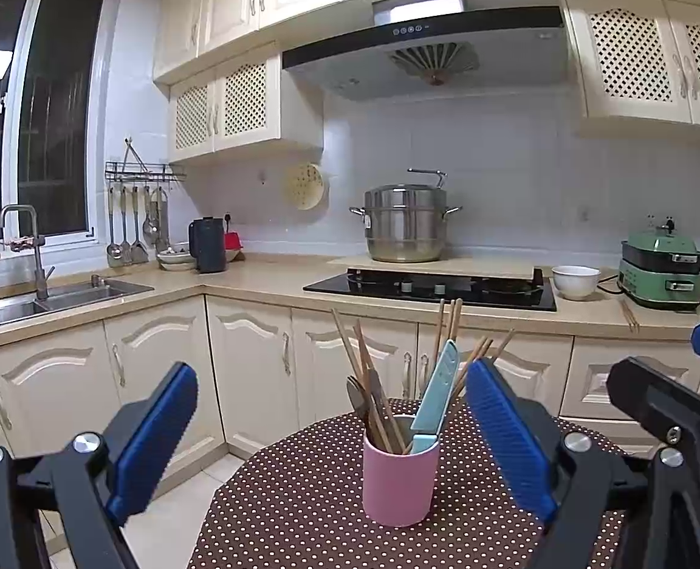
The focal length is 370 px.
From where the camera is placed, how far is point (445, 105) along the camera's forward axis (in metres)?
1.355

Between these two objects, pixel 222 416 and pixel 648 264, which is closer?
pixel 648 264

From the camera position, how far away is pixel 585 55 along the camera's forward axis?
0.799m

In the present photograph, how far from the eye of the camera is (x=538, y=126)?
120.1 cm

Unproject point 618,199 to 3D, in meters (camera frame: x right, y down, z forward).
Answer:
(1.008, -0.298, 1.107)

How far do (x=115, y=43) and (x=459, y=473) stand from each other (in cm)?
210.4

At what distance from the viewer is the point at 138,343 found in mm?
1081

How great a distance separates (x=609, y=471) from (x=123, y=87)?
2035 mm

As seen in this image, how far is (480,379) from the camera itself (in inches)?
4.42

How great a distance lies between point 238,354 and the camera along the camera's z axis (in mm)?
1304

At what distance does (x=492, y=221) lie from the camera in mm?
1366

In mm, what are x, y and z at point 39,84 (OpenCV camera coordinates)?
(-1383, -877, 1051)

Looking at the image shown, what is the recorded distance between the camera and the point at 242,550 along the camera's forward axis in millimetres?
314

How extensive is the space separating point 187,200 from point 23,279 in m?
1.000

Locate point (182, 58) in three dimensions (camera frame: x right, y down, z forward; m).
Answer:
(-0.780, -1.062, 1.397)

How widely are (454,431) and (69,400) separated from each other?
1.040 meters

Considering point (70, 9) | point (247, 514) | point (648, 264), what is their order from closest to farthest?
point (247, 514) < point (648, 264) < point (70, 9)

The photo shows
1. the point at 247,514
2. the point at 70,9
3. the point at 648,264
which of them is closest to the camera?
the point at 247,514

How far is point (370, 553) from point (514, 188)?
1.319 metres

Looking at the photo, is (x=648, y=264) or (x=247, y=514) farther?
(x=648, y=264)

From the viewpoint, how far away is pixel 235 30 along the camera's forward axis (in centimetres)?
123.0

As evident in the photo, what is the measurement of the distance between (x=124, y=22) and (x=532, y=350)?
221.0 centimetres
